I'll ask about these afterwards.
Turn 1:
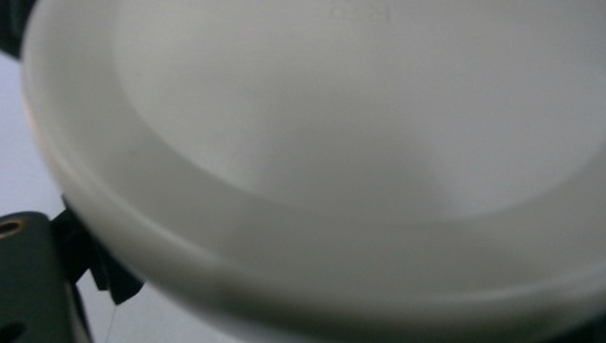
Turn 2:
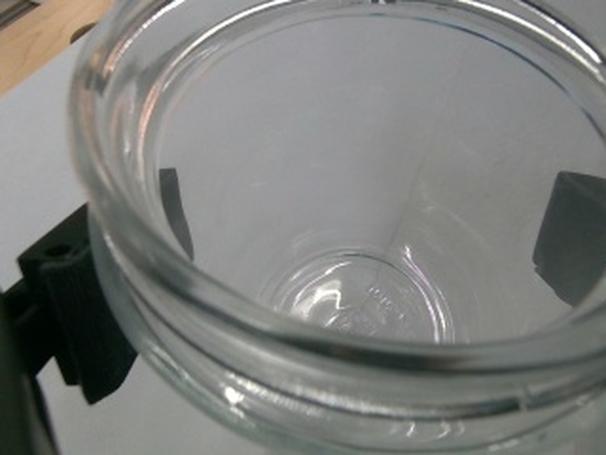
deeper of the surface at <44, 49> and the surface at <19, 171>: the surface at <44, 49>
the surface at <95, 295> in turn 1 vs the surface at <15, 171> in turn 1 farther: the surface at <15, 171> in turn 1
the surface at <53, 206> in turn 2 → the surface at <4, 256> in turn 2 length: 3.8 cm
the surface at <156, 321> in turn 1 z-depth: 18.8 cm
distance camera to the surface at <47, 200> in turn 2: 26.3 cm
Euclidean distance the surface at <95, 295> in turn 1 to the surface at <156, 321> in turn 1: 4.4 cm
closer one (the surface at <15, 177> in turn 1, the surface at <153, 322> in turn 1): the surface at <153, 322> in turn 1
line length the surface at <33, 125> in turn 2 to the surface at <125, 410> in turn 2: 21.0 cm
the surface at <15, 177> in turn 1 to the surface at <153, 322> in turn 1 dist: 15.9 cm
